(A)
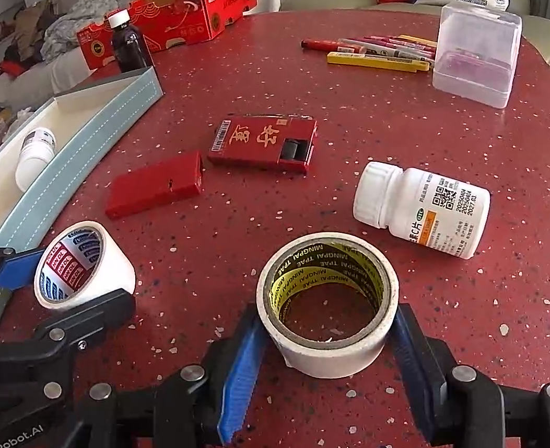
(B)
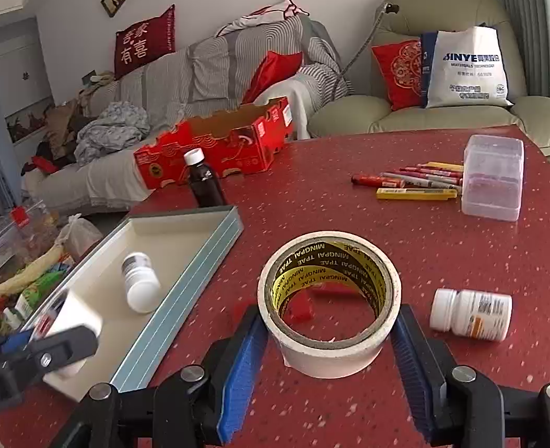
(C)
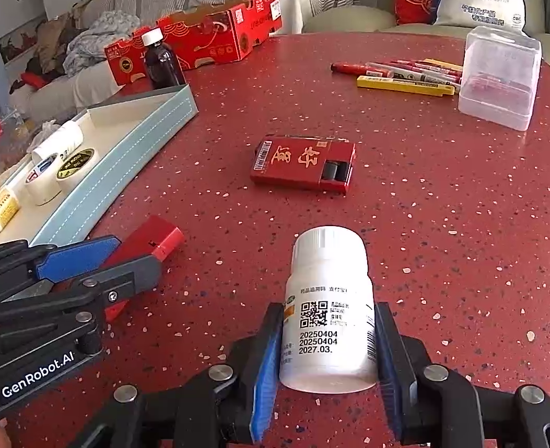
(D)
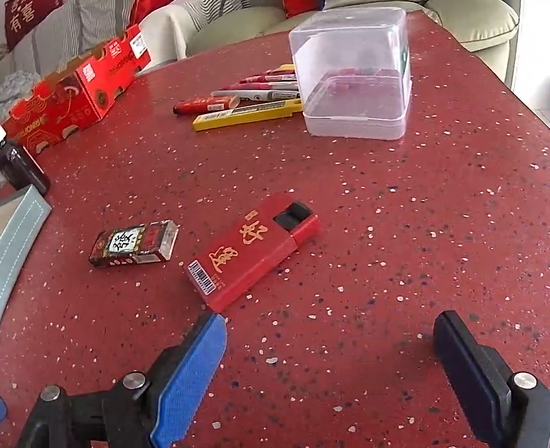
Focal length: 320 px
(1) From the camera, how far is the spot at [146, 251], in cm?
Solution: 17.6 cm
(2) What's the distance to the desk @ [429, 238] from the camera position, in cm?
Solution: 14.1 cm
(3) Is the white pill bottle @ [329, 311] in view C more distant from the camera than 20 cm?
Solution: nope
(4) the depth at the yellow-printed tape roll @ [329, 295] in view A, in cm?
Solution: 13.4 cm
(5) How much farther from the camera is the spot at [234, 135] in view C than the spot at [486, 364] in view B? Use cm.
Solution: 11.3 cm
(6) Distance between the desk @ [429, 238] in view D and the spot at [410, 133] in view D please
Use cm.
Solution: 8.9 cm
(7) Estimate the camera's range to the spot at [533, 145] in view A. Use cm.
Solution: 17.2 cm
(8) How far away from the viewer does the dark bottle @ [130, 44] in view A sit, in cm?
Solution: 30.6 cm
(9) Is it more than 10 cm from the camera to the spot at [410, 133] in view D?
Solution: yep
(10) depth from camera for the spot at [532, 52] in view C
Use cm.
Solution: 16.6 cm
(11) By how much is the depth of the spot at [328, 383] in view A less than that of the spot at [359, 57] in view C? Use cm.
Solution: 27.9 cm
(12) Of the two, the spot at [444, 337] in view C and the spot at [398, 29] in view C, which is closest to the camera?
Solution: the spot at [444, 337] in view C
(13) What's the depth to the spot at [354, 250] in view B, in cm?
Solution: 11.4 cm
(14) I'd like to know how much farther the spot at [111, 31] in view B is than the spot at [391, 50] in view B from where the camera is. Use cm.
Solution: 93.9 cm
